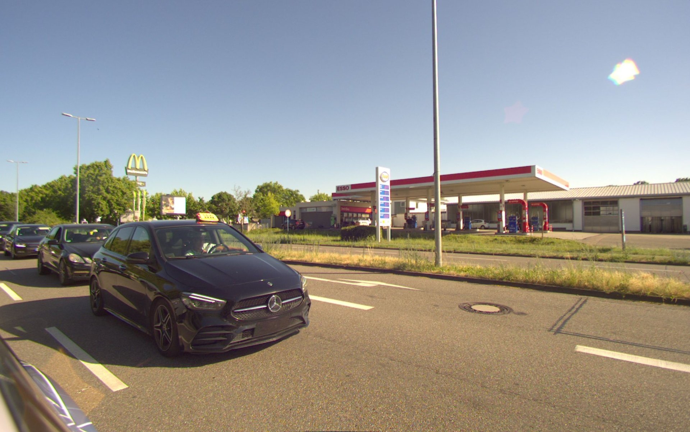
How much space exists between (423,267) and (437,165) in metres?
2.73

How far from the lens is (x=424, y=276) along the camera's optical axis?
9229 millimetres

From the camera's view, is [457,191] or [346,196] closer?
[457,191]

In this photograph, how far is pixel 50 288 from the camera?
8.33 m

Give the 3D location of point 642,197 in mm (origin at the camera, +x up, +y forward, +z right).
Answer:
(2069, 43873, 36984)

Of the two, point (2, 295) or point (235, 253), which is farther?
point (2, 295)

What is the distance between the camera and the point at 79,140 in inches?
1186

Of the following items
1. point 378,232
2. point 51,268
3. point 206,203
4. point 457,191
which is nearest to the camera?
point 51,268

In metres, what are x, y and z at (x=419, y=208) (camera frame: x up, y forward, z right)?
(1.33, 73.61, 16.38)

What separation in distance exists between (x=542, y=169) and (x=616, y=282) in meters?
29.1

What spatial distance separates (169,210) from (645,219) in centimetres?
6419

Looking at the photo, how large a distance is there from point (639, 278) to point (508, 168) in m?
27.4

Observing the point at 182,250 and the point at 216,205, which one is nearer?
the point at 182,250

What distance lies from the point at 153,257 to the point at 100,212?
9094 cm

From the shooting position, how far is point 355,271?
1037 centimetres

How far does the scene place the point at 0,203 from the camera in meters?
54.1

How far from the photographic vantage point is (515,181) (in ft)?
114

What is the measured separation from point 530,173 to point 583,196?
24092 millimetres

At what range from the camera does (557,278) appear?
25.0ft

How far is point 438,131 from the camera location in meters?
9.65

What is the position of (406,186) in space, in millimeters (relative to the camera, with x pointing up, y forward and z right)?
(3006, 39051, 7295)

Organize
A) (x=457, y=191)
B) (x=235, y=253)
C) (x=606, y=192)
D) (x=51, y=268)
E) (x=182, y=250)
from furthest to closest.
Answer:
1. (x=606, y=192)
2. (x=457, y=191)
3. (x=51, y=268)
4. (x=182, y=250)
5. (x=235, y=253)

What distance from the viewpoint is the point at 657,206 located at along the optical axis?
4326 centimetres
